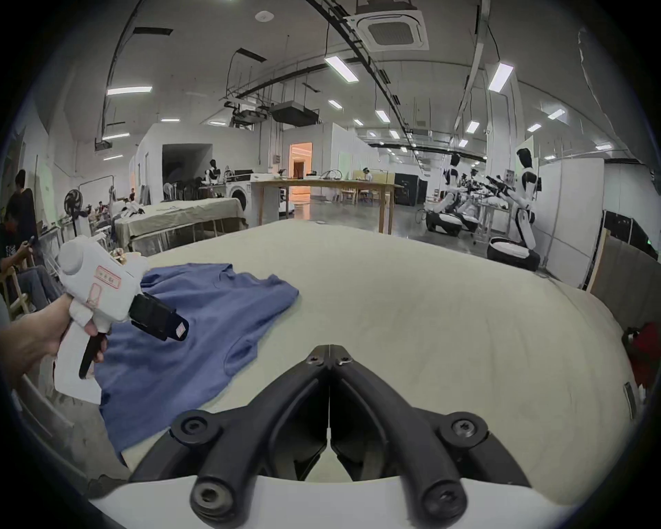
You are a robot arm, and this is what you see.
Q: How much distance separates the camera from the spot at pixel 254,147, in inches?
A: About 268in.
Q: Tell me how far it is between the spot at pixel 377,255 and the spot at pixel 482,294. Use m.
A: About 0.48m.
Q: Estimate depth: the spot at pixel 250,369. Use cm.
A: About 30cm.
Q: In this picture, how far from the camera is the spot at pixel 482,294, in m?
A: About 0.56m.
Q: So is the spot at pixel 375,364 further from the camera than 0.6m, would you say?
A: Nope.
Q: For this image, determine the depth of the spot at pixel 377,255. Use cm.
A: About 87cm.
